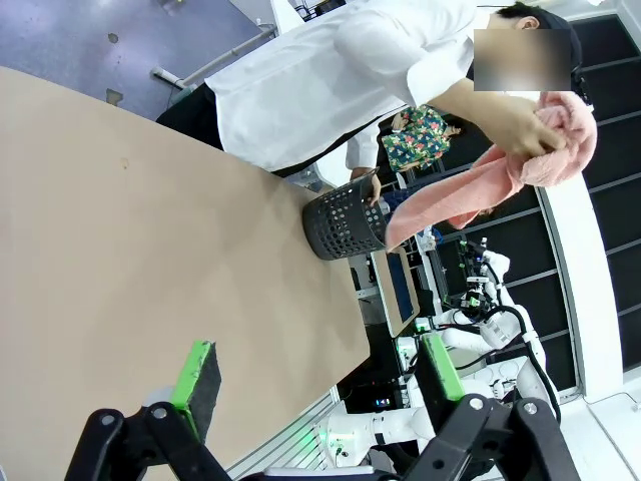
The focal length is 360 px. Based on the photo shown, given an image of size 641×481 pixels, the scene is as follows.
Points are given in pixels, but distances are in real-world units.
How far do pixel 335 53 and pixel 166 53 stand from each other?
6.086ft

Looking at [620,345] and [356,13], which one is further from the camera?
[620,345]

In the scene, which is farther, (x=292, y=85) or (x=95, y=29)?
(x=95, y=29)

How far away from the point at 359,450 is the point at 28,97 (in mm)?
1204

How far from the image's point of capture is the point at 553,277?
3.456m

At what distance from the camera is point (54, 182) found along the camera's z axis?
1.207 ft

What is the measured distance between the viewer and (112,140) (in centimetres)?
47.3

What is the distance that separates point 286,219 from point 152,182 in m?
0.455

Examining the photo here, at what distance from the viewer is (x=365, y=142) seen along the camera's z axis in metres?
1.045

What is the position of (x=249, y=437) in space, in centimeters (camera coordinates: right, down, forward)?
(-12.2, 33.5, 57.1)

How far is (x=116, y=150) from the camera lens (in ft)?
1.568

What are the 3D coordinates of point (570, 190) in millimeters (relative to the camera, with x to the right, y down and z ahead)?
(2682, -591, 3209)

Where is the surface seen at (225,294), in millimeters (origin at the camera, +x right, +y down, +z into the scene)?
(-169, 87, 639)

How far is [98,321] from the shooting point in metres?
0.386

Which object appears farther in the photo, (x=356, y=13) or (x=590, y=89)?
(x=590, y=89)

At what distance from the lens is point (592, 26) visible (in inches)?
113.20

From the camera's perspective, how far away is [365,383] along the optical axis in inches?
87.00

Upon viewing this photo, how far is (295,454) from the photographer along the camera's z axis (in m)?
0.898

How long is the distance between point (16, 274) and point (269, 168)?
0.694m

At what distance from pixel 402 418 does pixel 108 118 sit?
107.8 centimetres

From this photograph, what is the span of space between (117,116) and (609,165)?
4369 millimetres

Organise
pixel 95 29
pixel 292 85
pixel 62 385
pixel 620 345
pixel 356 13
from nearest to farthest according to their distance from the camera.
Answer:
pixel 62 385
pixel 356 13
pixel 292 85
pixel 95 29
pixel 620 345

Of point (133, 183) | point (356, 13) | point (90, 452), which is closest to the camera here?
point (90, 452)
